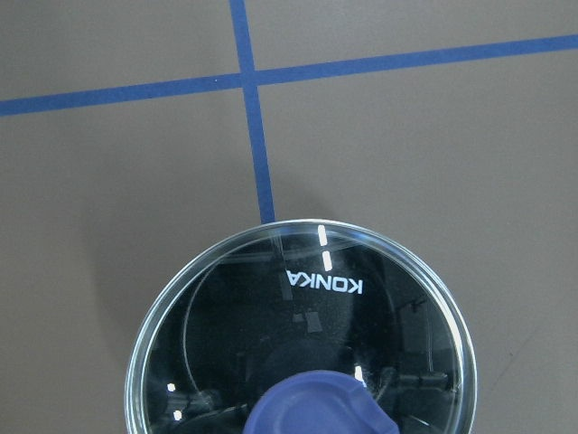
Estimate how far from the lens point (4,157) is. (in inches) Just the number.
11
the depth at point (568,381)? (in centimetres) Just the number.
31
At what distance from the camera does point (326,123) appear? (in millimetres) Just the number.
291
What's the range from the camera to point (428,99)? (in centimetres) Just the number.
30
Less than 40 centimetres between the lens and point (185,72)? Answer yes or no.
Yes
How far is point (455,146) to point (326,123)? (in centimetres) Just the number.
9
